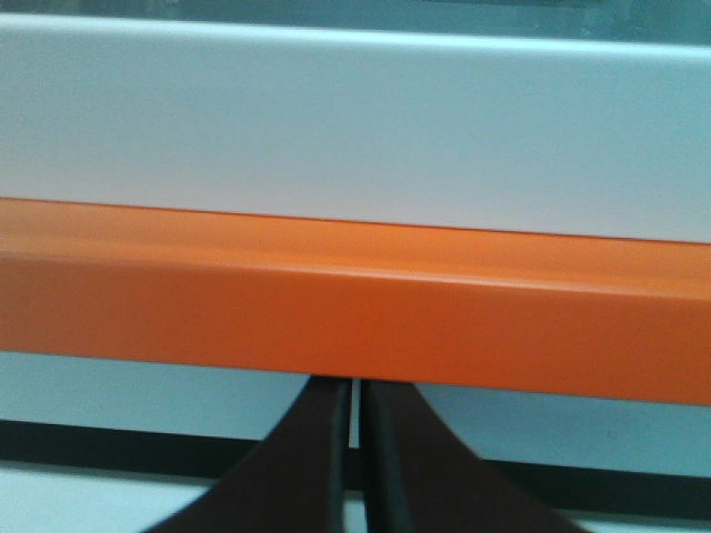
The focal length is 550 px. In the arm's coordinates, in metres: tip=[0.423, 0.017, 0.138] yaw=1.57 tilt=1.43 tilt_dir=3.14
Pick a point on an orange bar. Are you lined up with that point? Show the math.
Orange bar: pixel (524, 311)
Where the gripper would land if lowered straight down: (359, 386)
Gap right in the picture: about 0.027 m
Gap up in the picture: about -0.015 m (measured parallel to the ground, though from here the point appears above the landing spot)
Picture right, in the arm's axes = (cos(yaw), sin(yaw)) = (cos(1.57), sin(1.57)) = (0.001, 1.000)
Picture up, in the arm's axes = (-sin(yaw), cos(yaw)) = (-1.000, 0.001)
Move = gap right * picture right + gap up * picture up = 0.027 * (0.001, 1.000) + (-0.015) * (-1.000, 0.001) = (0.015, 0.027) m
Goal = tip + move = (0.423, 0.017) + (0.015, 0.027) = (0.438, 0.044) m
Length of the move = sqrt(0.015^2 + 0.027^2) = 0.031 m
Lined up (within 0.02 m)? 0.031 >= 0.02, so no
